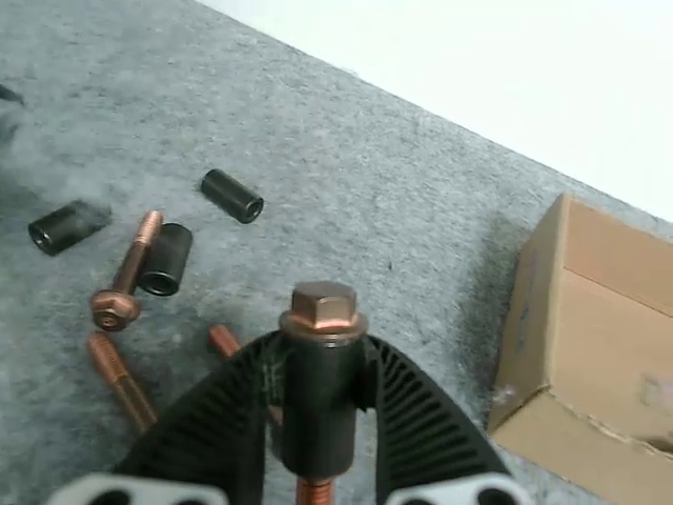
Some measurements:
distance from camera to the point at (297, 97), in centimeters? Roughly 39.5 cm.
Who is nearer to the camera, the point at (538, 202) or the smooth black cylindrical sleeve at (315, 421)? The smooth black cylindrical sleeve at (315, 421) is closer.
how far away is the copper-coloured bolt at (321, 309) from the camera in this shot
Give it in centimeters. 11.1 cm.
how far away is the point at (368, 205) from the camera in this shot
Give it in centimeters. About 31.9 cm from the camera.
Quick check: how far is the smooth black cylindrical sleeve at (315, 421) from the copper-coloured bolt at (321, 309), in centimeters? That's roughly 2.7 cm.
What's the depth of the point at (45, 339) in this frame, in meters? Roughly 0.198 m.
